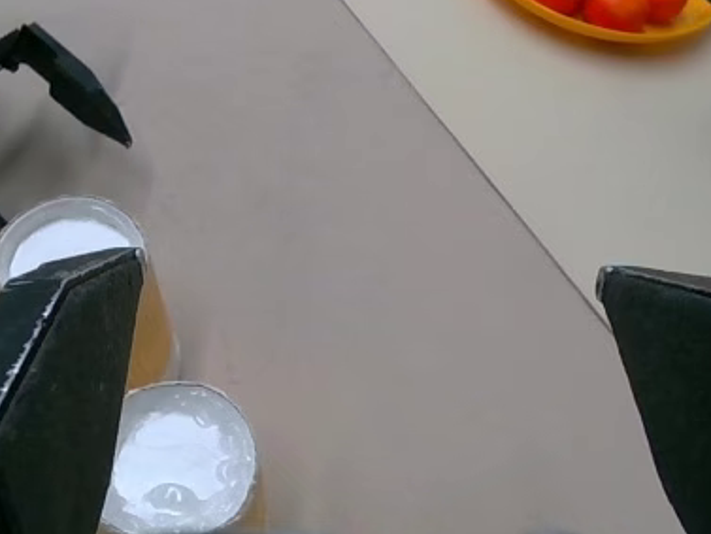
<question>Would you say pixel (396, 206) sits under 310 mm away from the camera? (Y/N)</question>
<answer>N</answer>
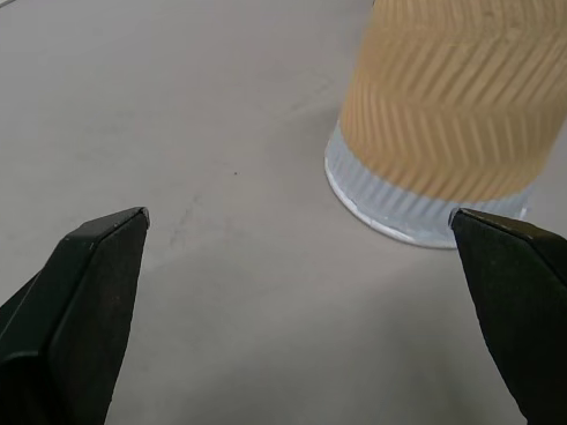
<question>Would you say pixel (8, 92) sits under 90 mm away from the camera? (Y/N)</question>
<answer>N</answer>
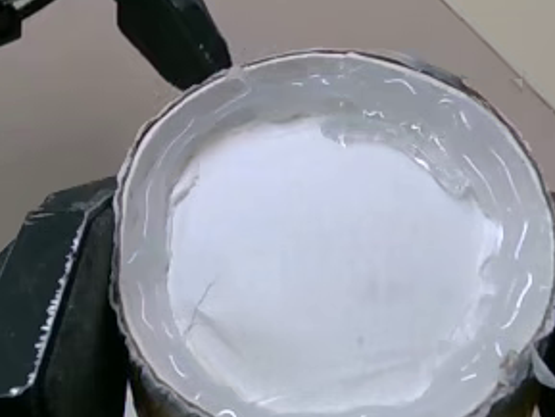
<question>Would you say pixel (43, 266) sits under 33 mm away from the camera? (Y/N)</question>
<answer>N</answer>
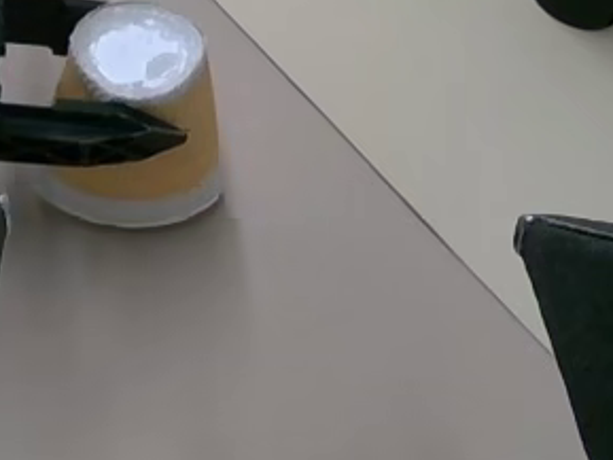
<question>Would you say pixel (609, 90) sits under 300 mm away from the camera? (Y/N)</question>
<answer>N</answer>
